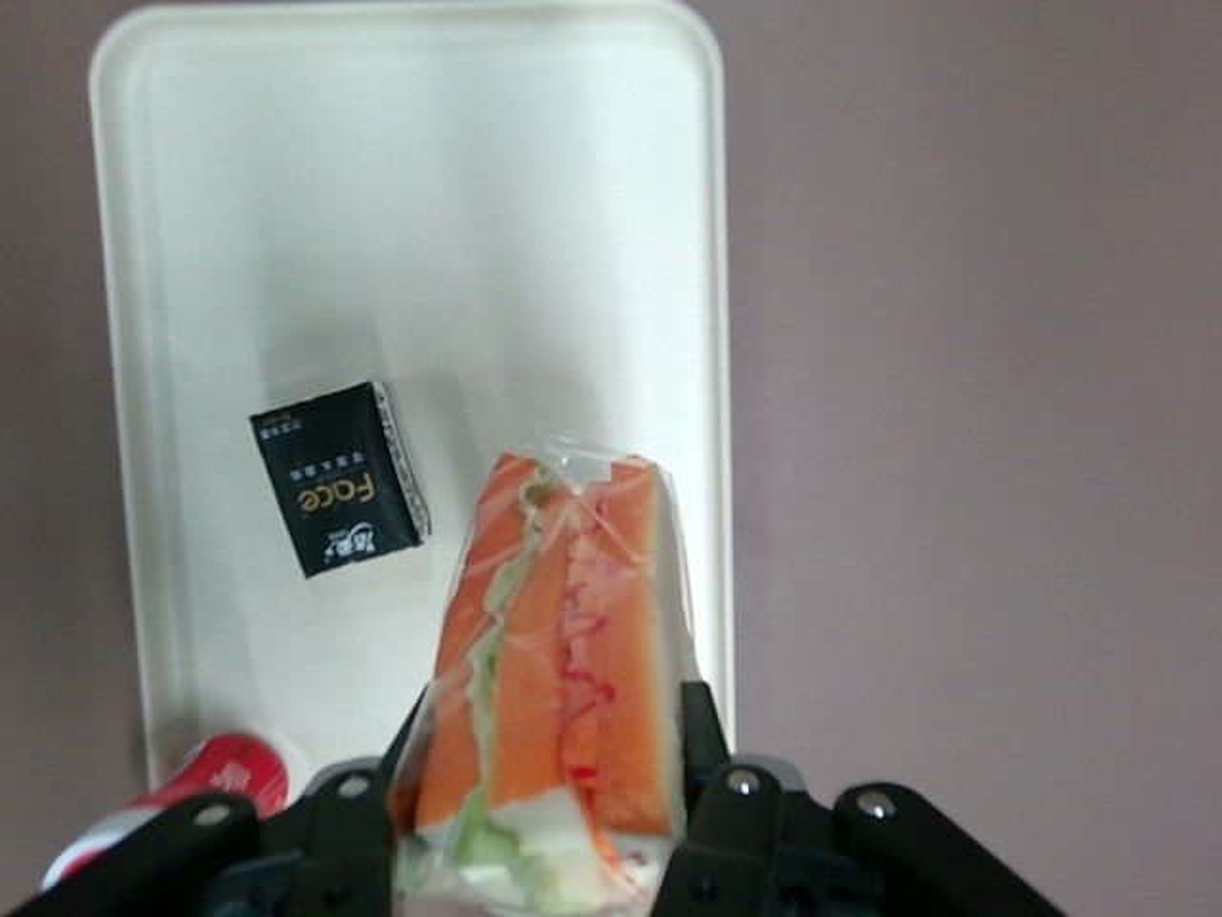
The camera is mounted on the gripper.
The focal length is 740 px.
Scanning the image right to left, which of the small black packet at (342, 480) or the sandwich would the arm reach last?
the small black packet

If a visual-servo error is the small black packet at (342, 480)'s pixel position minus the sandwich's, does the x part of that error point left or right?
left

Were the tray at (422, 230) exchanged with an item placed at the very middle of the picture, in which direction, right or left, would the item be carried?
left

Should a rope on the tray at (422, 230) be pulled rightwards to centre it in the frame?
yes

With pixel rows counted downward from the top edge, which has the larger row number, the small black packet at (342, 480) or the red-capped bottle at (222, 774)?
the red-capped bottle

